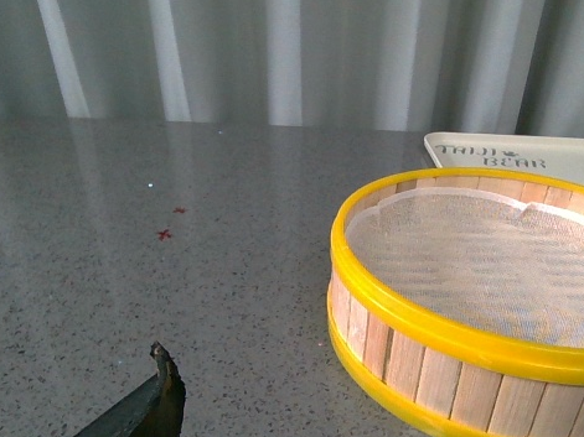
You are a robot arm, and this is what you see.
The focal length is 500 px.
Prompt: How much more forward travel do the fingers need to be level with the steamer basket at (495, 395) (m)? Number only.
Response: 0.08

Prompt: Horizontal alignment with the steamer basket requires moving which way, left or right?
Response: right

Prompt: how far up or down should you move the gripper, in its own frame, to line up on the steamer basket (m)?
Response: 0.08 down

